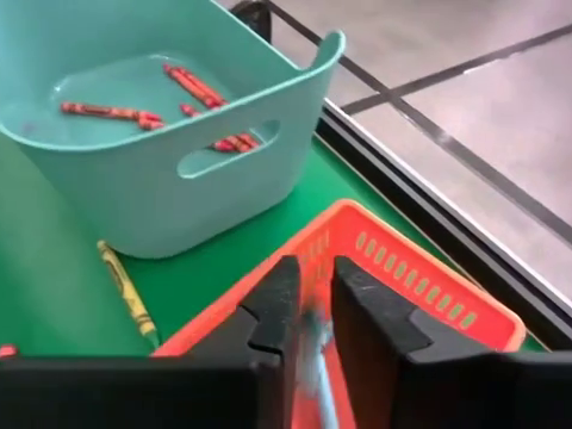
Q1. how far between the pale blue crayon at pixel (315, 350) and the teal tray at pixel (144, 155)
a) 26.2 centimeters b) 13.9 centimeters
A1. b) 13.9 centimeters

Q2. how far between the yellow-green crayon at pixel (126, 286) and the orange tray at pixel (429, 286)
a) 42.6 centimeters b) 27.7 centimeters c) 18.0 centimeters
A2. c) 18.0 centimeters

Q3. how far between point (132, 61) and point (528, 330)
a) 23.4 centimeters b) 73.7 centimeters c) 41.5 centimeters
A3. c) 41.5 centimeters

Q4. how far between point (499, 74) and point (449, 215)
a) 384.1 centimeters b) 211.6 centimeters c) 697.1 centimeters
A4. b) 211.6 centimeters

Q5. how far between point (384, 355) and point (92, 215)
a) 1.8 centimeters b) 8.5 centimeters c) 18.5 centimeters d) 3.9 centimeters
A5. c) 18.5 centimeters

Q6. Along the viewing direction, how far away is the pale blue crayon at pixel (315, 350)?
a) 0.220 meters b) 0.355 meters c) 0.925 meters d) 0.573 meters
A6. a) 0.220 meters

